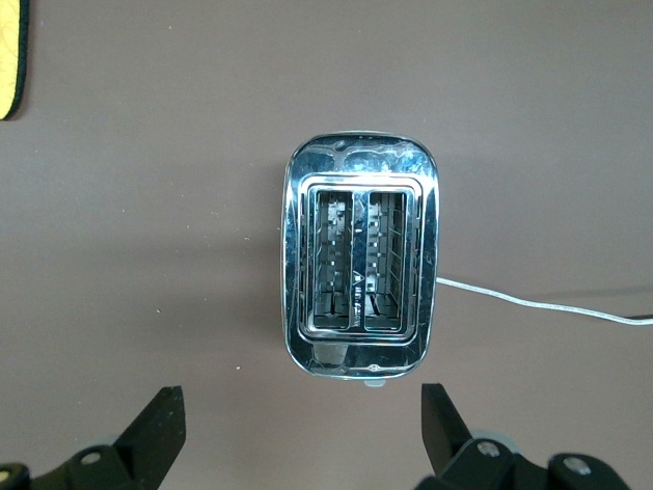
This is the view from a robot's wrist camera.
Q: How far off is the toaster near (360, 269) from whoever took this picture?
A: 396 mm.
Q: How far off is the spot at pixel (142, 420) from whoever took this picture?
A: 130 mm.
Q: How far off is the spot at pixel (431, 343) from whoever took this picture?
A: 590 mm.
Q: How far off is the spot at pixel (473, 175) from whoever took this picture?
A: 558 mm.
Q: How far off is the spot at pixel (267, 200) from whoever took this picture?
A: 571 mm.
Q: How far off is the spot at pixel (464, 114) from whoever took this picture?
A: 548 mm.
